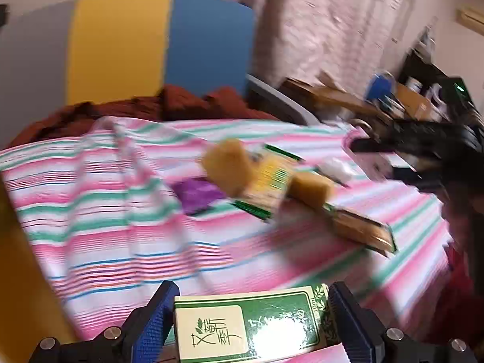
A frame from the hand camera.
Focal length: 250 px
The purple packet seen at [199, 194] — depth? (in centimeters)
about 26.5 cm
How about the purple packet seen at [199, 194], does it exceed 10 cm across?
no
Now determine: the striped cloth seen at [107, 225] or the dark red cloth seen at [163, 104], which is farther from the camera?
the dark red cloth
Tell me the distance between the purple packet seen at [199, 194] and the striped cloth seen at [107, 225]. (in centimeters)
about 10.6 cm
